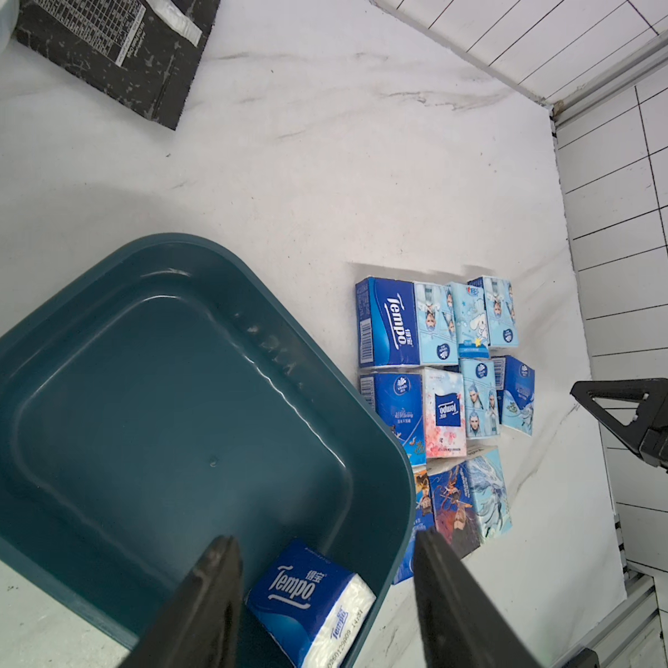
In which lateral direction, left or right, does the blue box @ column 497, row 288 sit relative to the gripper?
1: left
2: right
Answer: 2
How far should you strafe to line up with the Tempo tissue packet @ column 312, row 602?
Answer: 0.3cm to the left
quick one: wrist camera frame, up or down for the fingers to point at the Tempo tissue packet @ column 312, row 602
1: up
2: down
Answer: 2
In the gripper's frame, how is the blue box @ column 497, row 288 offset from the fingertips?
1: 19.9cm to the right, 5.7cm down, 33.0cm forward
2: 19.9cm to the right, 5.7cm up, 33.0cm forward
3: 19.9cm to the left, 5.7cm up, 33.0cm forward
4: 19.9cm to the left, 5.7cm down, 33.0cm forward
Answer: 1
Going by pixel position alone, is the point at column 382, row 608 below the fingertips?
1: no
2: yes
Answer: 2
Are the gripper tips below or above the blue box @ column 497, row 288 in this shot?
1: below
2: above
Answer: 1
